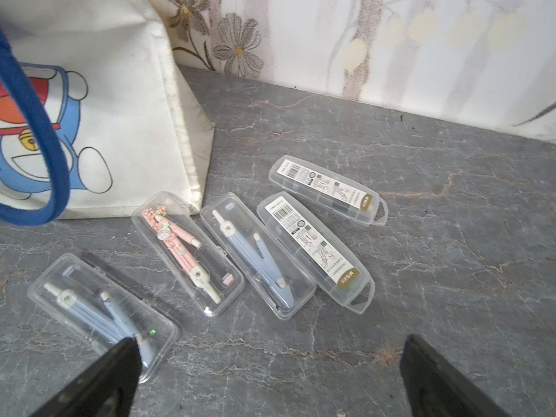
In the direction the gripper is pointing, how far off is the canvas bag at x=121, y=141?

About 192 mm, forward only.

Is the canvas bag at x=121, y=141 leftward or rightward of the gripper?

Left, as far as I can tell.

Would the jaws have to travel up or down in the wrist-cam image to be aimed directly at the canvas bag at x=121, y=141?

It's up.

